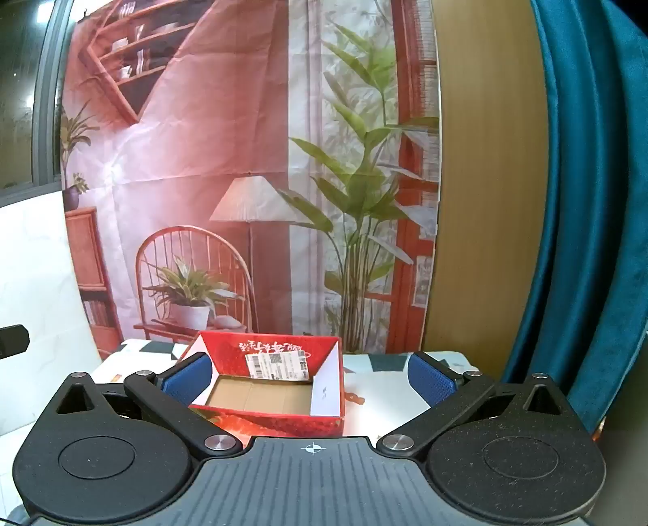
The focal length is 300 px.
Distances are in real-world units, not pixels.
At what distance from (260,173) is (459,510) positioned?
2.783 feet

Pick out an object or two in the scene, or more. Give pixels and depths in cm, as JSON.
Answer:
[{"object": "open red carton", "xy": [267, 389], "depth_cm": 67.0}]

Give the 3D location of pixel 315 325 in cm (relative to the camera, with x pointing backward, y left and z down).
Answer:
(-94.8, -1.1, 13.6)

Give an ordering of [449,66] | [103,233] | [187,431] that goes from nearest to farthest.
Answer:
[187,431], [449,66], [103,233]

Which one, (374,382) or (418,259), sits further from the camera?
(418,259)

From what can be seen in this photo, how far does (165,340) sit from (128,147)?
27.77 inches

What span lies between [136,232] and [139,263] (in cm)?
10.8

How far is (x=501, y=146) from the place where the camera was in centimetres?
65.2

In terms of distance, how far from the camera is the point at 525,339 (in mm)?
666

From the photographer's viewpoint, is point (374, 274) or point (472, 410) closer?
point (472, 410)

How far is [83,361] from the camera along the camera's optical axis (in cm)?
85.8

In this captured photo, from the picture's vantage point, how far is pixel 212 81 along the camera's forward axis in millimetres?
697

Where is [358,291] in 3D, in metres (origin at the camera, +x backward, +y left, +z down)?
(-0.893, -0.137, 0.026)

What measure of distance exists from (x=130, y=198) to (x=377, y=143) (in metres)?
0.788

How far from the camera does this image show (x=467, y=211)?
2.373 ft

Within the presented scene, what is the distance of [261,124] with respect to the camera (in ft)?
2.431

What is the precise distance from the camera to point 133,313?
1004mm

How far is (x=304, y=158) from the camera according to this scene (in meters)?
0.768
